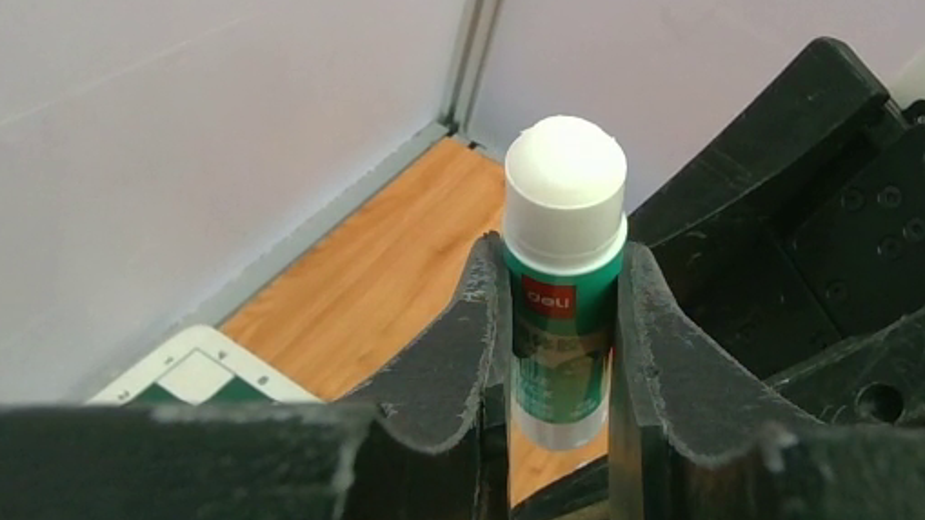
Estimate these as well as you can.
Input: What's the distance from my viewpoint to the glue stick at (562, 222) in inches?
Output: around 4.3 in
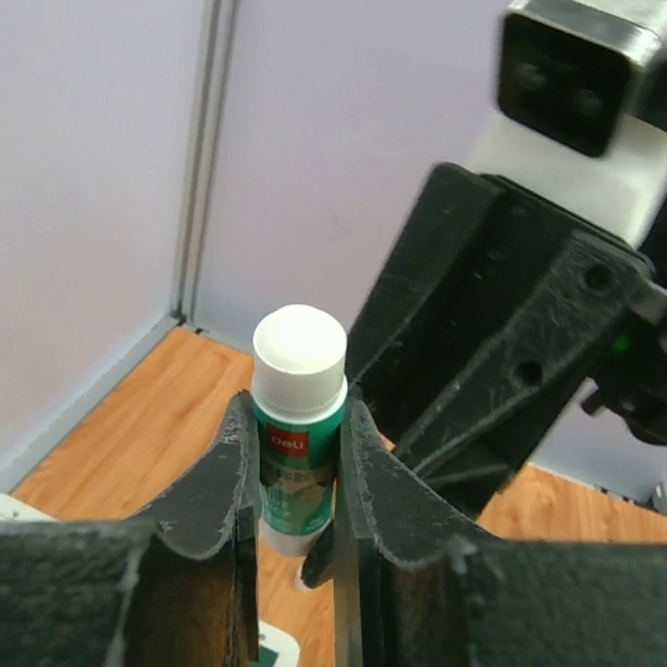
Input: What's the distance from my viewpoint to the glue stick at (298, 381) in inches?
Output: around 4.3 in
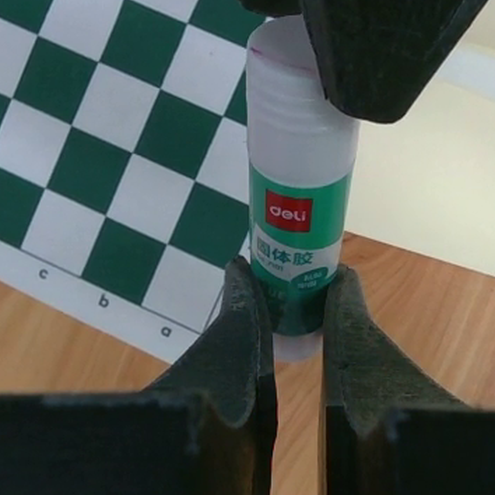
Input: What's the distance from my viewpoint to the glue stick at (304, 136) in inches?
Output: around 3.8 in
